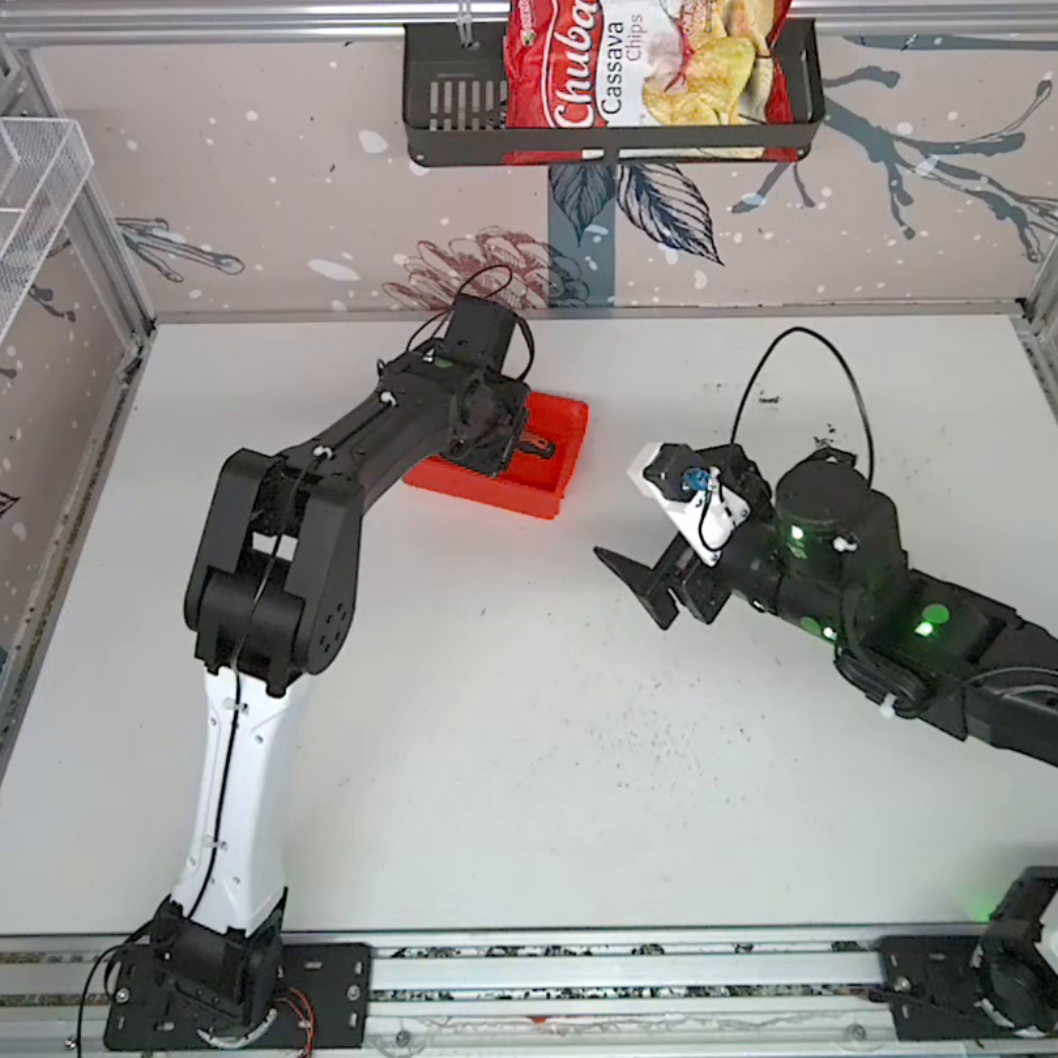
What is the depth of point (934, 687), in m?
0.560
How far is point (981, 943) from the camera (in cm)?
68.3
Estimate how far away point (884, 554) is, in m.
0.579
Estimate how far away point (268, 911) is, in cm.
65.8
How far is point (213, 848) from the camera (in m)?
0.629
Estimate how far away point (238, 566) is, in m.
0.595
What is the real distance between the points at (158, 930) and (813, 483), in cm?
53.6
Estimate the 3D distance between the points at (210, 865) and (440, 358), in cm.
42.9
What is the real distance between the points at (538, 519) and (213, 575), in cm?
47.7
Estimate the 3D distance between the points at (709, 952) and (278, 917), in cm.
35.0
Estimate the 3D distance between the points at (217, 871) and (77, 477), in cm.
65.0
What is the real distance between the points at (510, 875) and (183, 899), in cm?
27.9
